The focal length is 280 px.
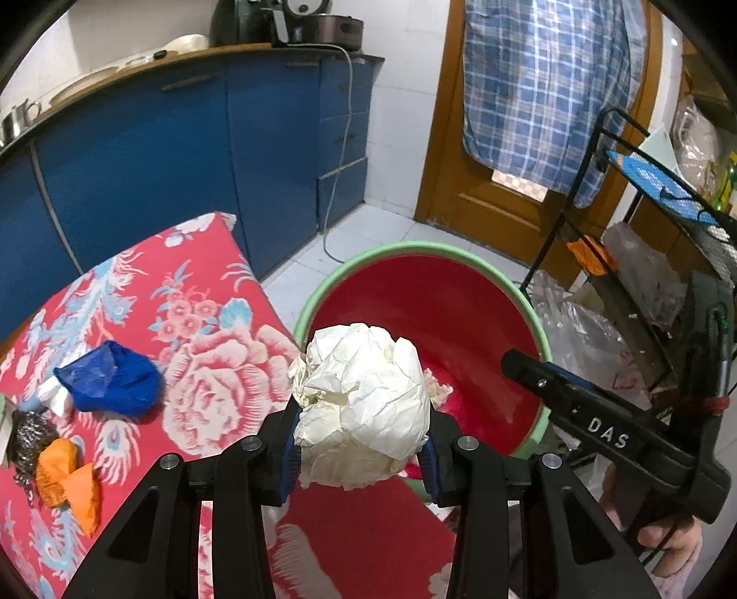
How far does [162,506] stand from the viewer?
44mm

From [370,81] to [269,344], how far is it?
1250 mm

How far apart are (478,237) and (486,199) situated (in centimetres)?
20.1

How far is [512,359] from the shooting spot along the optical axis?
16.2 centimetres

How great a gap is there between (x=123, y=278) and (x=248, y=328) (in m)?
0.18

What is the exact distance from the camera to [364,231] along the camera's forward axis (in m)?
1.26

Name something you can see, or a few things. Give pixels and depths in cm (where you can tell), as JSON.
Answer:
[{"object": "checked cloth", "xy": [544, 92]}, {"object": "blue wrapper", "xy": [111, 383]}, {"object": "steel scourer", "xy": [30, 438]}, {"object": "red floral tablecloth", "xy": [207, 323], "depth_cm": 20.0}, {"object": "crumpled white paper ball", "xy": [364, 396], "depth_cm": 8.4}, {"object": "black wire rack", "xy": [645, 208]}]

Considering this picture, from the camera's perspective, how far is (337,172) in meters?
1.07

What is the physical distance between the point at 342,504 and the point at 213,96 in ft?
2.48

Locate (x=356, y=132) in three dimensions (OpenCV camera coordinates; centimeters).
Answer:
(-2.7, -78.6, 103.9)

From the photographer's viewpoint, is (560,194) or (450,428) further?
(560,194)

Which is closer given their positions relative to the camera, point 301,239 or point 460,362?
point 460,362

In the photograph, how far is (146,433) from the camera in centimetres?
13.8

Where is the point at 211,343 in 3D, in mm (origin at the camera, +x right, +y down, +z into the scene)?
(-111, 21, 189)

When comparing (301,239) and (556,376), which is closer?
(556,376)

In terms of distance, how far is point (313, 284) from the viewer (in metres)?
1.01

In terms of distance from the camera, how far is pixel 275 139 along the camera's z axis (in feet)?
2.29

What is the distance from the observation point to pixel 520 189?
39.39 inches
